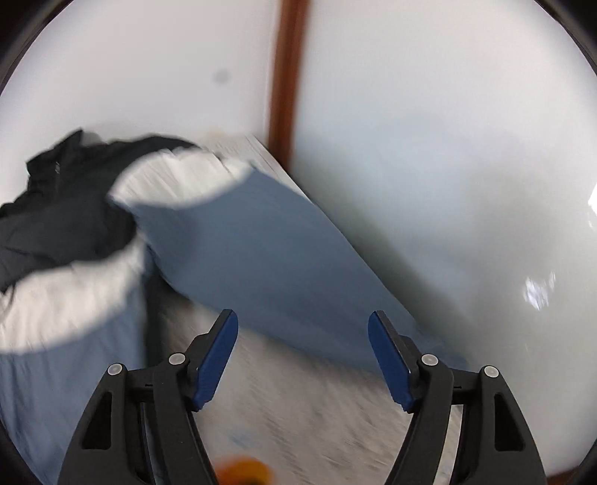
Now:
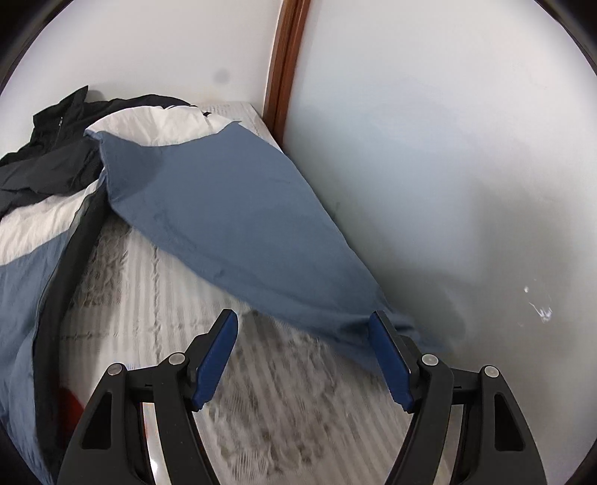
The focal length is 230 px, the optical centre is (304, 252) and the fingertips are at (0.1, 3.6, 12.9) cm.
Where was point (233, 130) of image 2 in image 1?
[257, 180]
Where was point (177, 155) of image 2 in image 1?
[208, 212]
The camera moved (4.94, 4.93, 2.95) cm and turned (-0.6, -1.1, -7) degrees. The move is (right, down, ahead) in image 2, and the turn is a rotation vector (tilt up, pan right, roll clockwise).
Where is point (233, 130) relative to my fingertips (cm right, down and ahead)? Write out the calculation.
Match in image 1: (257, 180)
Lens distortion: too large to triangulate
Estimated depth ~ 25.2 cm
Right of the camera ~ -8.9 cm
Down from the camera ~ -15.4 cm
Offset = (right, down, depth) - fingertips = (-8.9, -15.4, 25.2) - (0.1, 3.6, 12.9) = (-9.0, -19.0, 12.3) cm
If I closed now, would that point be between the fingertips? no
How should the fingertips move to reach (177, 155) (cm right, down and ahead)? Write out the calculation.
Match in image 1: (208, 212)
Lens distortion: too large to triangulate
Estimated depth ~ 20.7 cm
Right of the camera ~ -13.8 cm
Down from the camera ~ -10.6 cm
Offset = (right, down, depth) - fingertips = (-13.8, -10.6, 20.7) - (0.1, 3.6, 12.9) = (-13.9, -14.2, 7.8) cm
If I closed now, would that point be between the fingertips? no
